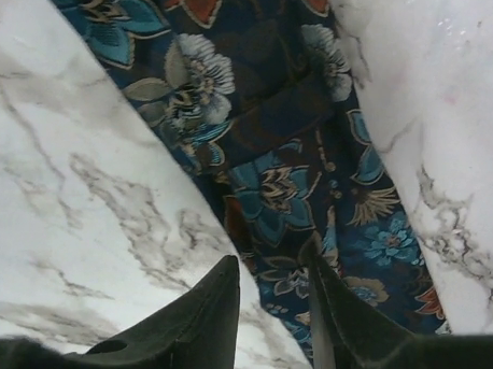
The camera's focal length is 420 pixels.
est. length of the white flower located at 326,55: 0.024 metres
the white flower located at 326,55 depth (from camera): 0.119 metres
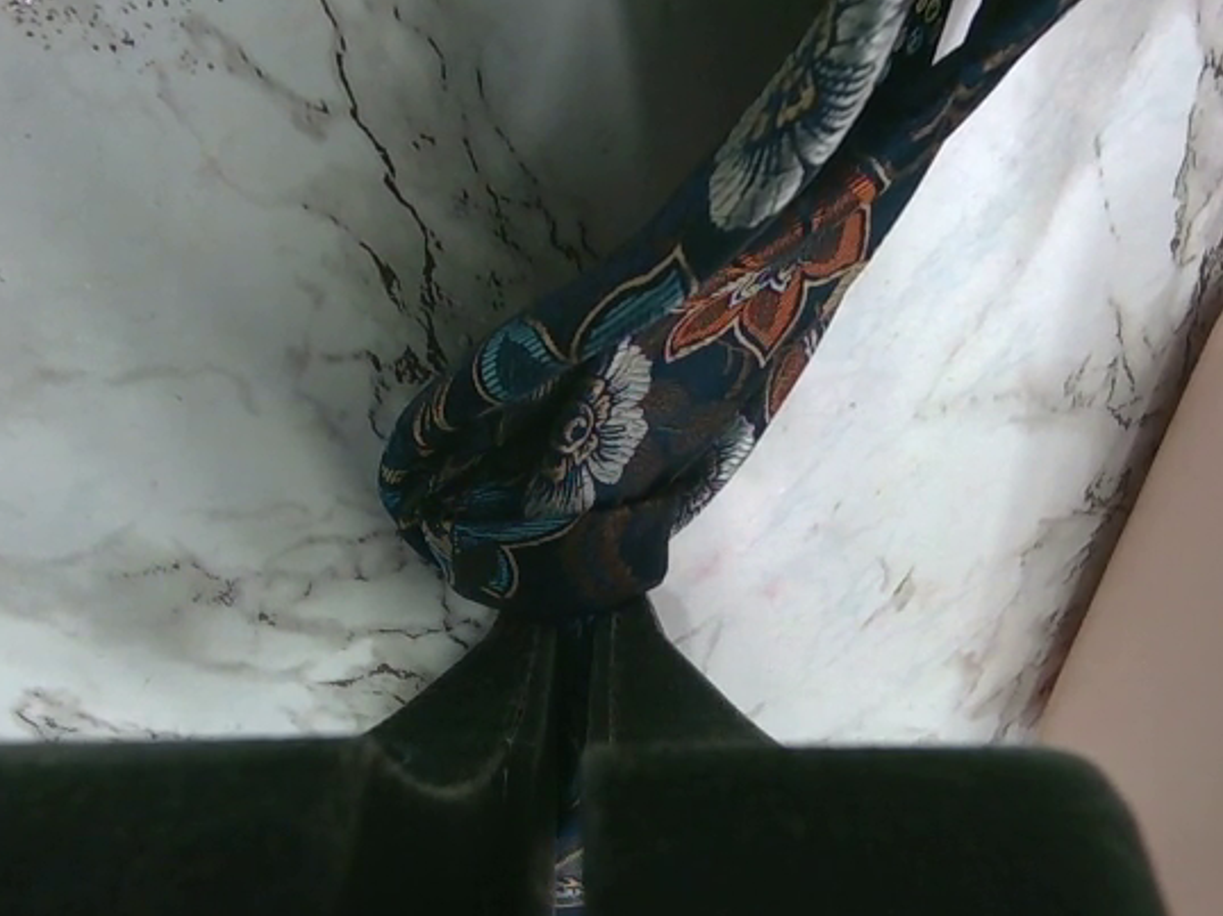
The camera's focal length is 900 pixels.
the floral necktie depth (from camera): 0.107 metres
